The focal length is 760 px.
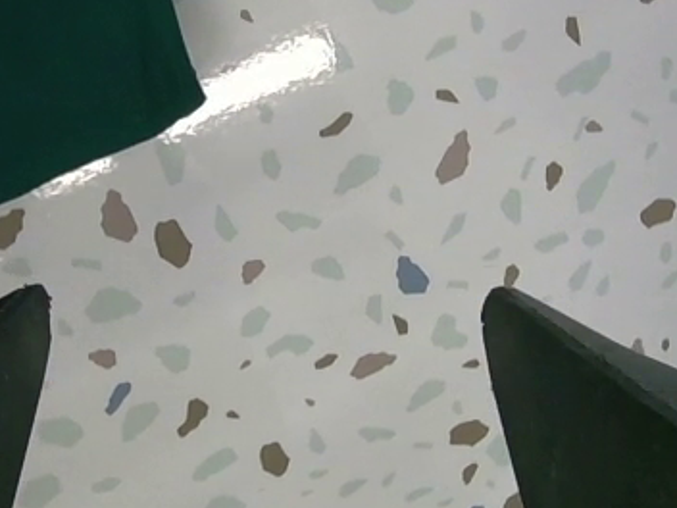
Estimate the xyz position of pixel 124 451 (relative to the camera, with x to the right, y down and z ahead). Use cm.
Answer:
(-8.9, 8.2, 31.2)

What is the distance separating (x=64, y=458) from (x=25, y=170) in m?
0.126

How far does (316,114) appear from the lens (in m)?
0.277

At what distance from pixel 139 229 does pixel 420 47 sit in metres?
0.124

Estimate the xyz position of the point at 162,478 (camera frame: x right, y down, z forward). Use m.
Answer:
(-0.076, 0.096, 0.325)

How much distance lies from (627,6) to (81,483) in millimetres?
295

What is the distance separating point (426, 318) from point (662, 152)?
12.8 centimetres

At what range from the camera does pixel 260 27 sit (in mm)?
256

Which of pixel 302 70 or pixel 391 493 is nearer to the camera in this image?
pixel 302 70

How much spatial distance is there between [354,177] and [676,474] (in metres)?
0.218

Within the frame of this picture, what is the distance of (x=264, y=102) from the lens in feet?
0.880

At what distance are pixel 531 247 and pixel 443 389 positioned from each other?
78 mm

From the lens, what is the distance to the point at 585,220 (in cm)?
34.5

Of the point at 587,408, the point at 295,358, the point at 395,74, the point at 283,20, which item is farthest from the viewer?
the point at 295,358

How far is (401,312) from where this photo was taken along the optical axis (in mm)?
331

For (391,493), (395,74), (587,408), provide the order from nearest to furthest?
(587,408)
(395,74)
(391,493)

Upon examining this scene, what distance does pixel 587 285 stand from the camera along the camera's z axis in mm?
363

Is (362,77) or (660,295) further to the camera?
(660,295)

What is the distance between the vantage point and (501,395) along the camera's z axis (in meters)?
0.147

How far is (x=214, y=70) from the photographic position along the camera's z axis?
0.841 ft

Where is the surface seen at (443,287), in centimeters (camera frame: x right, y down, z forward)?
(4.5, 1.4, 33.4)

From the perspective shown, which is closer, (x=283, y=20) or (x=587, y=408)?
(x=587, y=408)

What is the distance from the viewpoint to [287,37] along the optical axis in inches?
10.26
